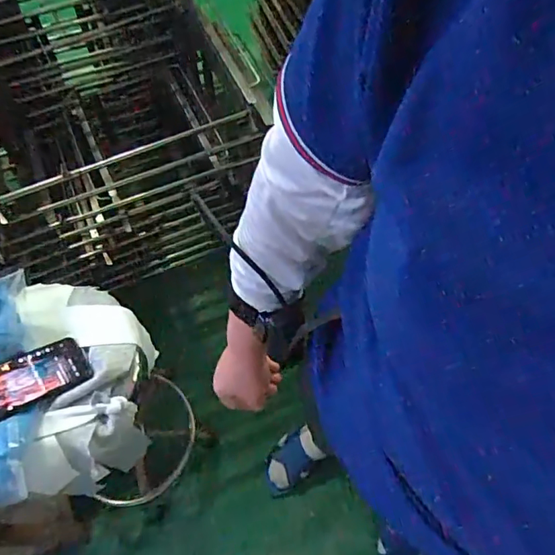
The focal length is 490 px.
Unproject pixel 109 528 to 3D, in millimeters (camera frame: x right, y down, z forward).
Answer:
(-395, 582, 1153)

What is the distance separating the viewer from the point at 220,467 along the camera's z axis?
123.9 centimetres

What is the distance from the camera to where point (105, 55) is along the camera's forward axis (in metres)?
1.268

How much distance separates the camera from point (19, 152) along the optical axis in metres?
1.314

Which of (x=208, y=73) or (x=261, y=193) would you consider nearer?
(x=261, y=193)

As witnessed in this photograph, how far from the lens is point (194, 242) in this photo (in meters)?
1.284

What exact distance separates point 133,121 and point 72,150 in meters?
0.197

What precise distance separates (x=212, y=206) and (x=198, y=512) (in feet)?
2.419

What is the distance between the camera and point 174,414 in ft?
3.920

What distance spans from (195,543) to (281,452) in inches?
11.39

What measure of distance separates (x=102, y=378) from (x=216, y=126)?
53.4 centimetres

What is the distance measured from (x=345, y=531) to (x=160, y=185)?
0.910 metres

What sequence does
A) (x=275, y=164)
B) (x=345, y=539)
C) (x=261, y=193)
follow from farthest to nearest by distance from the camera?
(x=345, y=539)
(x=261, y=193)
(x=275, y=164)

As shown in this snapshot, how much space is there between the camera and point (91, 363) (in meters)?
0.718

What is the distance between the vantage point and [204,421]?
127.1 centimetres

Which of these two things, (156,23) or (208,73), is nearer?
(156,23)

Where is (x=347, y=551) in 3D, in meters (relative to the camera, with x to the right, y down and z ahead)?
(0.159, 0.632, 1.178)

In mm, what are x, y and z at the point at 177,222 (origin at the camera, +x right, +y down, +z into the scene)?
(-243, -134, 1173)

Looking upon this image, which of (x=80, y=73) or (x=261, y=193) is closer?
(x=261, y=193)

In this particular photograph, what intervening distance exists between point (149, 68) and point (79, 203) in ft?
1.771

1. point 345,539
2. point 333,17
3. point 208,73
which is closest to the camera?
point 333,17

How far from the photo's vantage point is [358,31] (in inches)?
10.43

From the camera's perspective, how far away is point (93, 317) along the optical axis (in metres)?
0.753
